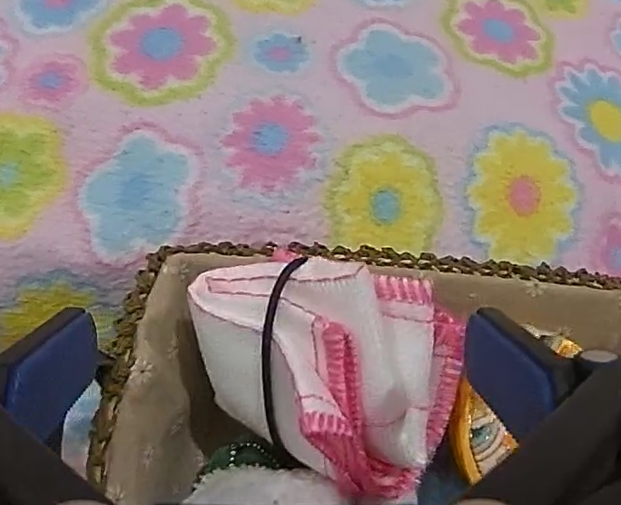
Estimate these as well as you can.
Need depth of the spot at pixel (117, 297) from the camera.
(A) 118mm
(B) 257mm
(B)
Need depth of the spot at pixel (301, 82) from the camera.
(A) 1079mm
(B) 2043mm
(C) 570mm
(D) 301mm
(D)
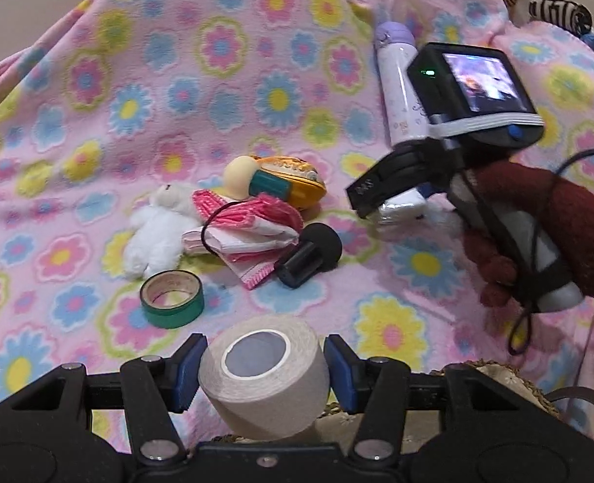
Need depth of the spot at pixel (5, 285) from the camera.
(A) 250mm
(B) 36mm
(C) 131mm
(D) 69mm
(A)
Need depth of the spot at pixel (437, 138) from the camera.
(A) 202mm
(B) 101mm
(A)
